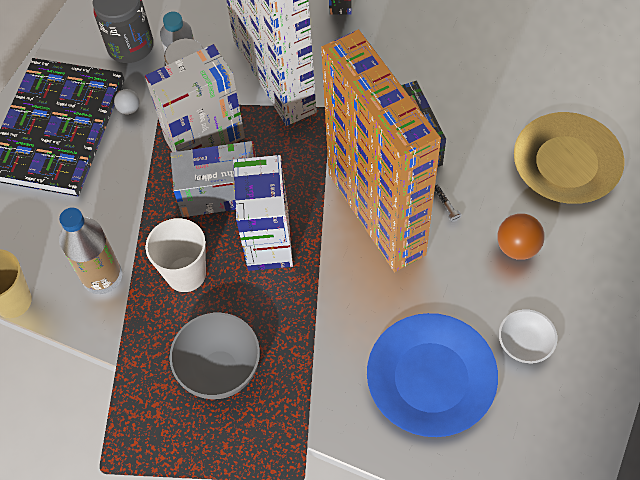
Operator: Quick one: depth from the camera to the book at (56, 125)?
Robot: 1.54 m
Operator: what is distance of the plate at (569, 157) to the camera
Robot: 1.49 m
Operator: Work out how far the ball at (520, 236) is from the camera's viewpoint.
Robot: 1.37 m
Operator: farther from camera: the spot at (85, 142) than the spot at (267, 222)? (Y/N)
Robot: Y
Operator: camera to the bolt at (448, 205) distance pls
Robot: 1.45 m
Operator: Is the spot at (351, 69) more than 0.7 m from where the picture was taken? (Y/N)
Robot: Y
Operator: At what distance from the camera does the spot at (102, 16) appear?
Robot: 1.52 m
